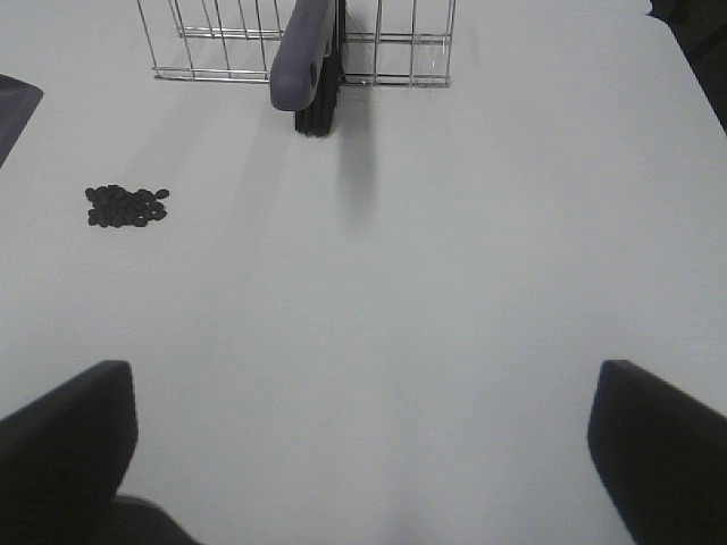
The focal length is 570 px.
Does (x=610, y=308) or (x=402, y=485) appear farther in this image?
(x=610, y=308)

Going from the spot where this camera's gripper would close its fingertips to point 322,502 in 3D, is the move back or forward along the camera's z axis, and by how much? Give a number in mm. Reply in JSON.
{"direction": "forward", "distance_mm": 205}

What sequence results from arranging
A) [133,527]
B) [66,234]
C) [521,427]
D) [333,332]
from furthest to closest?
1. [66,234]
2. [333,332]
3. [521,427]
4. [133,527]

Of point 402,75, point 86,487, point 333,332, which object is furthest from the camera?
point 402,75

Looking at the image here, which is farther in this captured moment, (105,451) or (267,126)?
(267,126)

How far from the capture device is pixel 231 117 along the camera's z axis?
54.5cm

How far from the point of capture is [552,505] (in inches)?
12.83

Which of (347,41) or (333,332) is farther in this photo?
(347,41)

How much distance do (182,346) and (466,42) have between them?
44.6cm

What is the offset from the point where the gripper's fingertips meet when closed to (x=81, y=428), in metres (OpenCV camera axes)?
(-0.048, -0.001, -0.023)

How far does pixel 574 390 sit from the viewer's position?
1.214 feet

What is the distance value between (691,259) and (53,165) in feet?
1.737

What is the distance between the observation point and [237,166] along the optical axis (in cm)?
50.2

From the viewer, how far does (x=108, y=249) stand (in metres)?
0.441

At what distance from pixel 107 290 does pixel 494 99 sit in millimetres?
392

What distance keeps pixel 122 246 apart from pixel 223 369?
141 mm

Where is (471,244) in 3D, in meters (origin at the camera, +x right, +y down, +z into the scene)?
(0.085, -0.007, 0.446)

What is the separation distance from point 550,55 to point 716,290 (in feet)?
1.021

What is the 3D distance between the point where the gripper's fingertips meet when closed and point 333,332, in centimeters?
27.7

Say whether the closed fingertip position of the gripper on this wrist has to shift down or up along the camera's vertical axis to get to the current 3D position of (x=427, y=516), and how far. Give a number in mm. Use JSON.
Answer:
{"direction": "down", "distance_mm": 117}

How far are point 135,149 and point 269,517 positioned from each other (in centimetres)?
34.4

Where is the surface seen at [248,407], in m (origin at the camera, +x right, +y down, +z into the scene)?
(-0.073, 0.098, 0.361)

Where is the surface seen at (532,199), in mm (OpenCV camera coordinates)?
(141, -45, 477)

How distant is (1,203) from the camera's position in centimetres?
46.9

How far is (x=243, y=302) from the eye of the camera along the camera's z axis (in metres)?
0.411

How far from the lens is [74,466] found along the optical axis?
0.315 ft

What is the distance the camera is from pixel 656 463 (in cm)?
9.9
